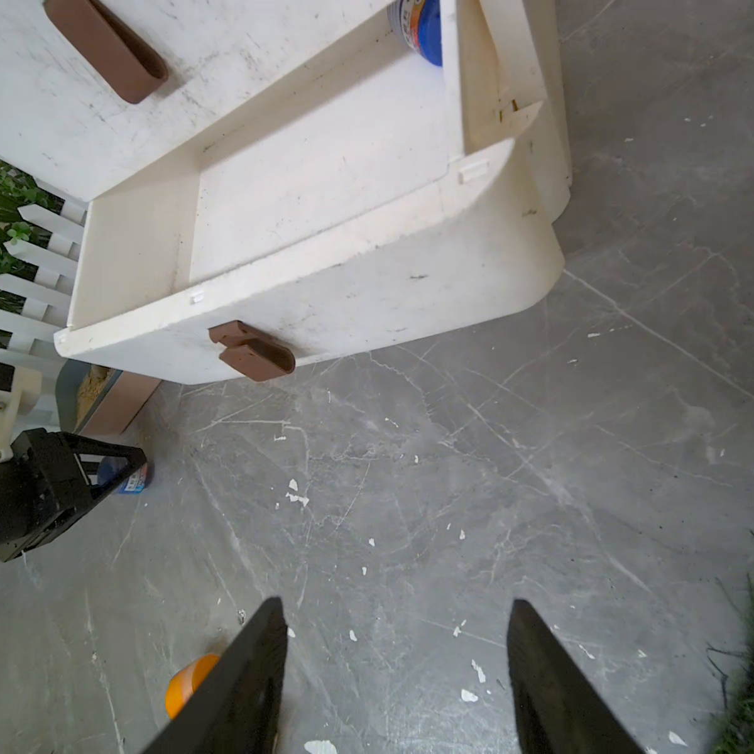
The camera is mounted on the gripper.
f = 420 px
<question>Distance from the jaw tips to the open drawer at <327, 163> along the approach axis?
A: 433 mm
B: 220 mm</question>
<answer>B: 220 mm</answer>
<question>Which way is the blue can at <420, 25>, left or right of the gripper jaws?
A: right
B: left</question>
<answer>A: right</answer>
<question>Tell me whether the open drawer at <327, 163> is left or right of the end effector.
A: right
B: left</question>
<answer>B: left</answer>
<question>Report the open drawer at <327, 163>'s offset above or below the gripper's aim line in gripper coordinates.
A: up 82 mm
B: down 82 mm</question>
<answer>A: up 82 mm</answer>
